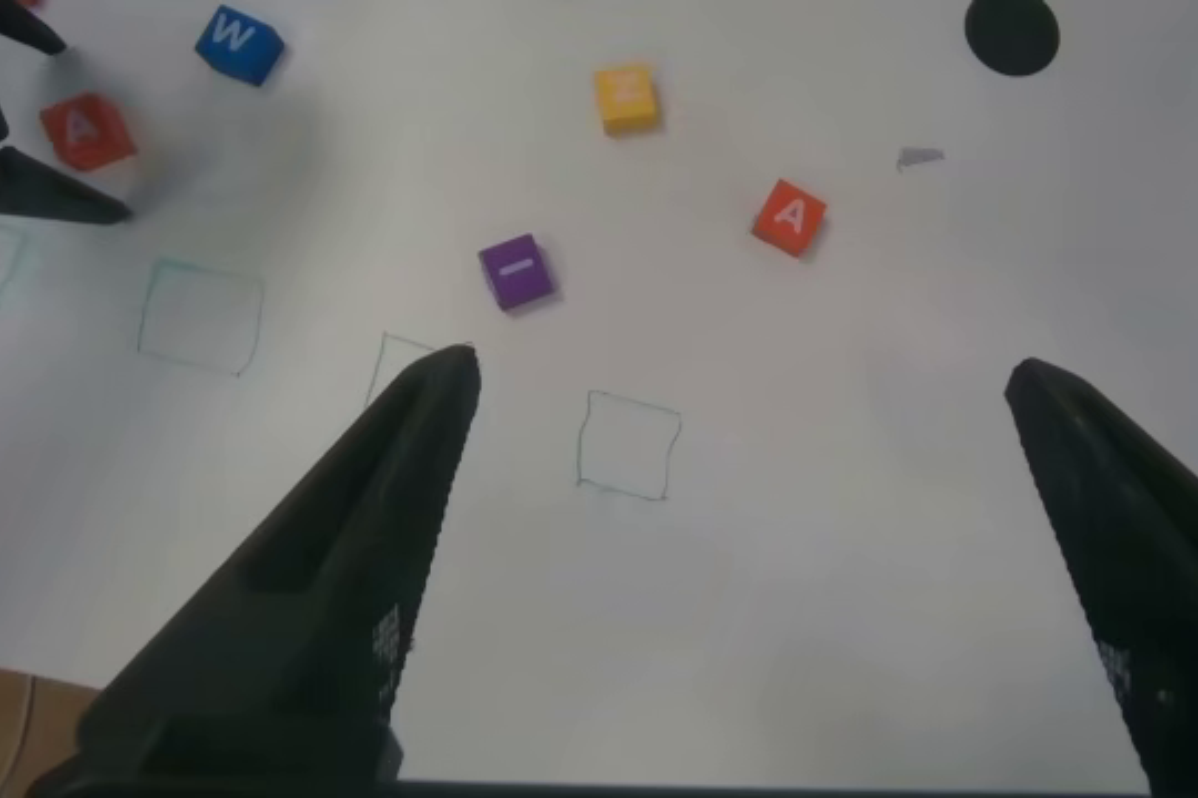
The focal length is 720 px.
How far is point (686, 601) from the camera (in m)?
0.368
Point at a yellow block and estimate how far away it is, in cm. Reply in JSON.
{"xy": [626, 91], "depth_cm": 38.5}
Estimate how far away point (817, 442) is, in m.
0.385
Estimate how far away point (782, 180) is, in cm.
38.7
